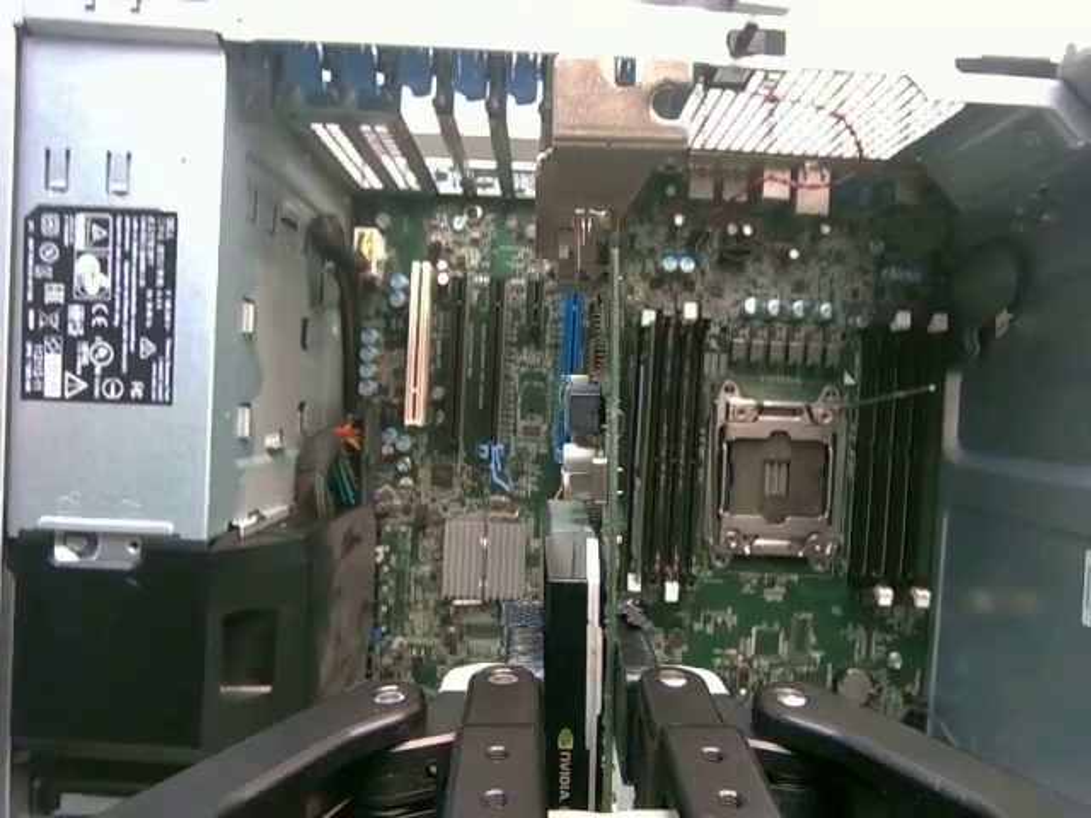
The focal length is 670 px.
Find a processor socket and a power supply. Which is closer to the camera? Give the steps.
Processor socket: at (776, 479), depth ≈ 36.7 cm
Power supply: at (128, 307), depth ≈ 22.0 cm
Depths: 22.0 < 36.7
Closer: power supply
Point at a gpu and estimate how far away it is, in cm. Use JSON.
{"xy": [571, 684], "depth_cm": 12.2}
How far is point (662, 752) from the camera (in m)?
0.09
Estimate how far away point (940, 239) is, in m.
0.37
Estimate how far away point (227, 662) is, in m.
0.23
